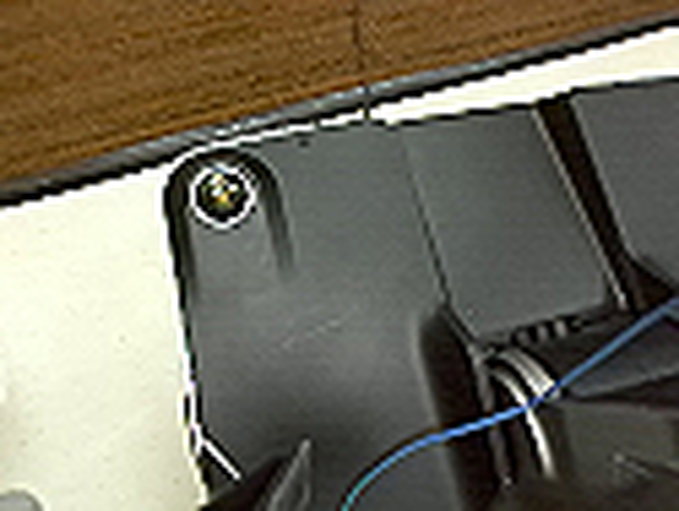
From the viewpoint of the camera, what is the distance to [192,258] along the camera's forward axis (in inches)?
16.89

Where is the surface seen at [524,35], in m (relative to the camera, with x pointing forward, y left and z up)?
(0.778, -0.299, 0.357)

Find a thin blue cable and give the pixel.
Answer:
(616,345)

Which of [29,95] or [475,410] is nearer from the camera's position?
[475,410]

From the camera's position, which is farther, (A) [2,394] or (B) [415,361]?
(A) [2,394]

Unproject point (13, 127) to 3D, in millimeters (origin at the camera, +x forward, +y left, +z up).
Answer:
(688, 431, 170)

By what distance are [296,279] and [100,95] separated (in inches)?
18.19

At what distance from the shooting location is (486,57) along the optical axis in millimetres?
767

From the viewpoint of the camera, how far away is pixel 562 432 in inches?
12.35

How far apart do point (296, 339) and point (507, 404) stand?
0.587ft

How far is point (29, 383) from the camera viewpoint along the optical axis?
642 millimetres

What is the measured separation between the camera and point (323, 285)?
0.43 meters

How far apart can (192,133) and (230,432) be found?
1.480 feet

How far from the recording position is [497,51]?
770 mm

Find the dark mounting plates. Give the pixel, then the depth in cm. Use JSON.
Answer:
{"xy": [366, 274], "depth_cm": 43.9}

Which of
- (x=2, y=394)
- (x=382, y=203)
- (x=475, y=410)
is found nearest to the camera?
(x=475, y=410)

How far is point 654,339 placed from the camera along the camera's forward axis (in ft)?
1.18

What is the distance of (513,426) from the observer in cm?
34.3

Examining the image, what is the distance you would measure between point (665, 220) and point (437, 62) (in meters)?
0.42
